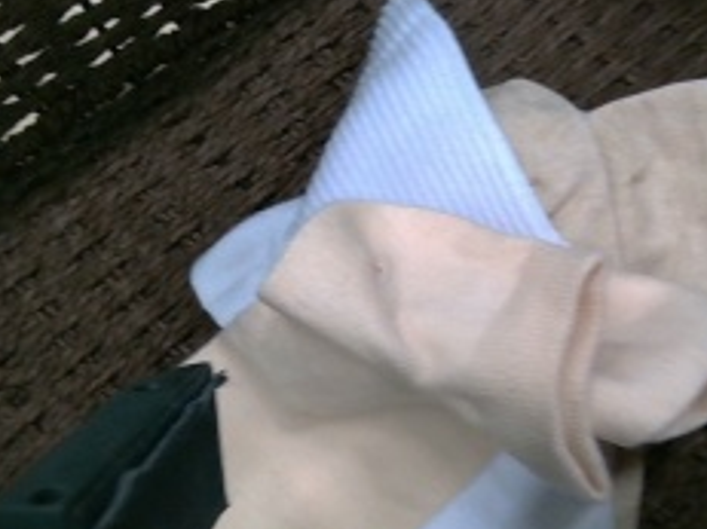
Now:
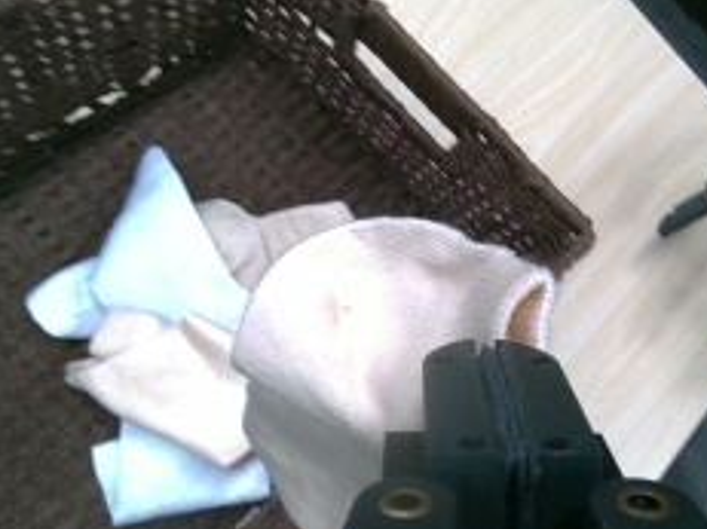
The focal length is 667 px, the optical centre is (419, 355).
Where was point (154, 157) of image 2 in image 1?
[403, 1]
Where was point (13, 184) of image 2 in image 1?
[178, 83]
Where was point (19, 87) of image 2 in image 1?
out of view
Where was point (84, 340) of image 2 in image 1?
hidden
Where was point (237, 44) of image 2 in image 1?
out of view
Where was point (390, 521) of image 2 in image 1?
on the gripper
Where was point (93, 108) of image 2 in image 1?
out of view
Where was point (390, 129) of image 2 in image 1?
out of view
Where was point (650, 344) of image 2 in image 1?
out of view
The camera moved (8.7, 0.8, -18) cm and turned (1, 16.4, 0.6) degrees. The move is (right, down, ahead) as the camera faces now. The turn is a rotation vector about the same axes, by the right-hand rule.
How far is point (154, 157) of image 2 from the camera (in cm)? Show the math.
In image 1: (403, 1)
Lens distortion: small
Corrected for the turn = (403, 1) rotated by (-1, -16.4, -0.6) degrees = (202, 0)
Parallax in y = 0 - 157 = -157 px
Pixels from centre = 0 - 355 = -355 px
Depth = (focal length × move down - pixels from centre × move ahead) / parallax = (667 × 0.8 - (-355) × (-18)) / (-157) = (533.6 - 6390) / (-157) = -5856.4 / (-157) = 37.3 cm
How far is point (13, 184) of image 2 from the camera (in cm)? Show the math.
In image 1: (178, 83)
Lens distortion: small
Corrected for the turn = (178, 83) rotated by (-1, -16.4, -0.6) degrees = (-71, 57)
Parallax in y = 57 - 184 = -127 px
Pixels from centre = 57 - 355 = -298 px
Depth = (focal length × move down - pixels from centre × move ahead) / parallax = (667 × 0.8 - (-298) × (-18)) / (-127) = (533.6 - 5364) / (-127) = -4830.4 / (-127) = 38.0 cm
